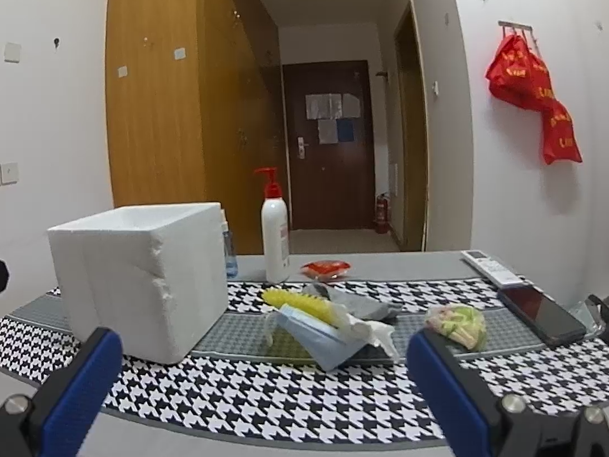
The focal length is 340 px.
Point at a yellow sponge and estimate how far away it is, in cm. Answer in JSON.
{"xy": [317, 307], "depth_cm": 34.9}
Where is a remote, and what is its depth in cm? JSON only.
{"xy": [493, 270], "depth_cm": 50.3}
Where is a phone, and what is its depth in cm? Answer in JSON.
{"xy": [542, 315], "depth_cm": 33.9}
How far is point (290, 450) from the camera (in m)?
0.234
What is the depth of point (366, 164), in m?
3.890
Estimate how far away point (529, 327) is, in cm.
33.5
